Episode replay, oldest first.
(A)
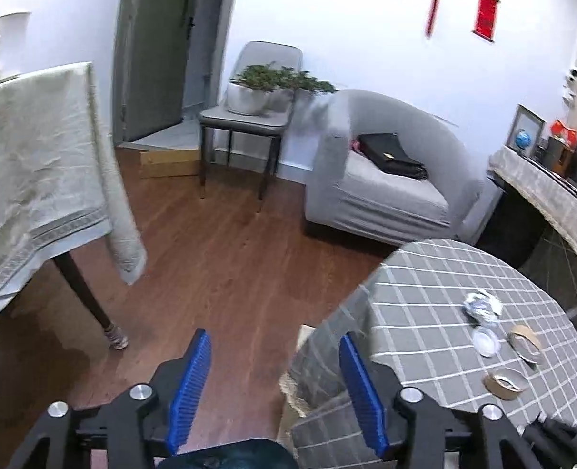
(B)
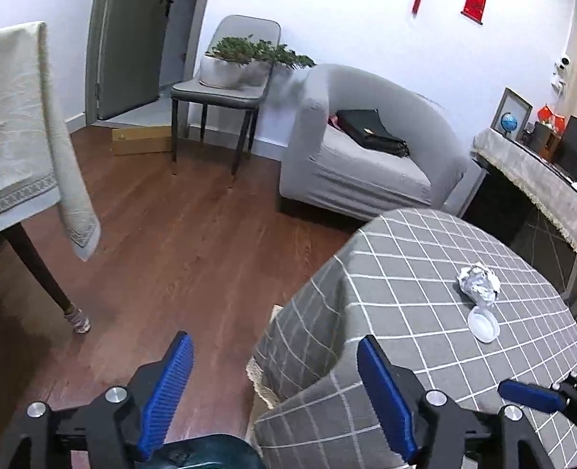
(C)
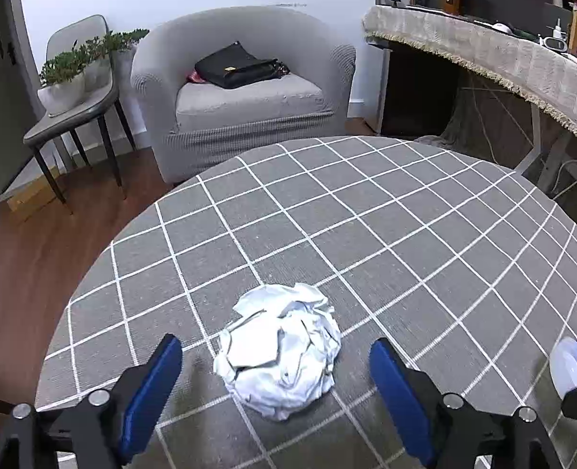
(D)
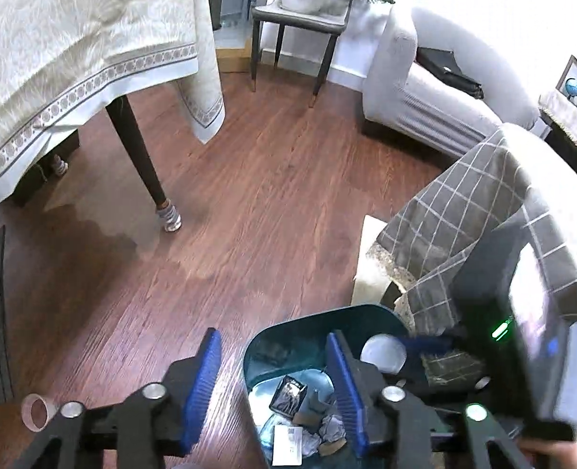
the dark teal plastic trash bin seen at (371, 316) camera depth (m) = 0.4
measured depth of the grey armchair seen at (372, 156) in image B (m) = 1.1
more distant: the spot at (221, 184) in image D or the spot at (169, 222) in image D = spot at (221, 184) in image D
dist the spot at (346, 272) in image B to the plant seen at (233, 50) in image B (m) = 1.2
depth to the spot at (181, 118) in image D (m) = 1.1
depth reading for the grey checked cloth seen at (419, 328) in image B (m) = 0.2
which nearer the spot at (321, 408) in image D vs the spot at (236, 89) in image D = spot at (321, 408) in image D
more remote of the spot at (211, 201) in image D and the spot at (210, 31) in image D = spot at (211, 201) in image D
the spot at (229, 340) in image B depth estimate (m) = 0.7
